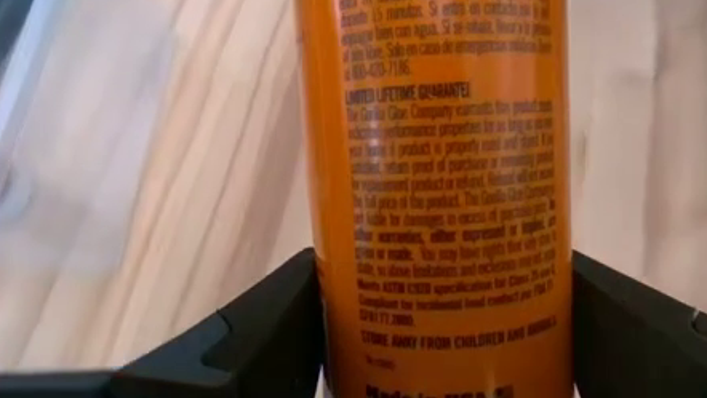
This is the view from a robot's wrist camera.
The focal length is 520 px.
Estimate the camera's range to the surface at column 274, row 397.
Answer: The camera is 7.2 cm from the surface at column 274, row 397.
Estimate the camera's range to the surface at column 368, row 186.
Answer: The camera is 7.8 cm from the surface at column 368, row 186.
Estimate the camera's range to the surface at column 42, row 29.
Answer: The camera is 26.5 cm from the surface at column 42, row 29.
Estimate the camera's range to the surface at column 515, row 322.
Answer: The camera is 7.8 cm from the surface at column 515, row 322.
Estimate the camera's range to the surface at column 335, row 122.
Answer: The camera is 8.1 cm from the surface at column 335, row 122.
Estimate the camera's range to the surface at column 31, row 109.
Answer: The camera is 25.8 cm from the surface at column 31, row 109.
